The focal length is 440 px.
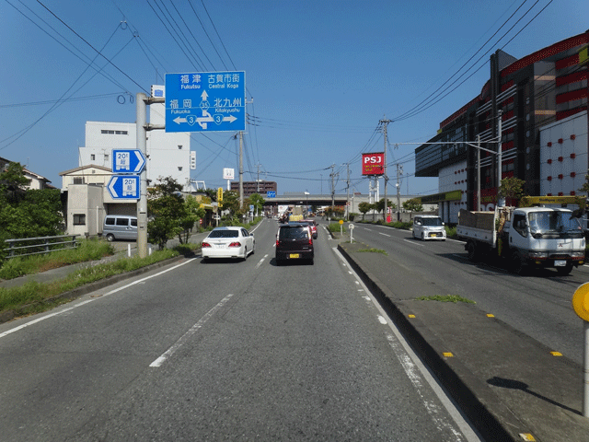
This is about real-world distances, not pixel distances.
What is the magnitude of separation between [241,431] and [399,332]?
154 inches

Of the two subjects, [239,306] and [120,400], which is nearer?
[120,400]

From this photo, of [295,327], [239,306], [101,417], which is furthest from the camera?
[239,306]

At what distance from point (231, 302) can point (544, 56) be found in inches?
1580

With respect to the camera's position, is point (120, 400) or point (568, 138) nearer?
point (120, 400)

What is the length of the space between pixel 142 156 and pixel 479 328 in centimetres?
1322

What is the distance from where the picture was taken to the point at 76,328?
7.26m

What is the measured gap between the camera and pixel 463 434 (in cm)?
365

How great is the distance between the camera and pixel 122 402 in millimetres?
4230

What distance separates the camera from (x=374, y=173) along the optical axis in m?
77.5

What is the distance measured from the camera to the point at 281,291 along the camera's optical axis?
1104 centimetres

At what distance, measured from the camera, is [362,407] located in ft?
13.6

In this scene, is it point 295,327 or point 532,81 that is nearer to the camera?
point 295,327

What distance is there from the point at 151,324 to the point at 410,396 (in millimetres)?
4723

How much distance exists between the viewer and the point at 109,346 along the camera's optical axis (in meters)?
6.17

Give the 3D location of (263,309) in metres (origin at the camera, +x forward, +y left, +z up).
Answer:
(8.74, 0.61, -1.75)

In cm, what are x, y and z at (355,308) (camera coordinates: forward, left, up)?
(882, -122, -175)

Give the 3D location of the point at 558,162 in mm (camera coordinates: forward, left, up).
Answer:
(33844, -20126, 4461)

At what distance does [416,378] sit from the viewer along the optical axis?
4.93 meters

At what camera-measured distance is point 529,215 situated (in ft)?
45.8

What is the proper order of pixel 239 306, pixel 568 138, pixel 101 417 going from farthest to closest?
pixel 568 138
pixel 239 306
pixel 101 417

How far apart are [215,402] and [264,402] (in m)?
0.46

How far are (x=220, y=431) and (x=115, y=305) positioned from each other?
652cm
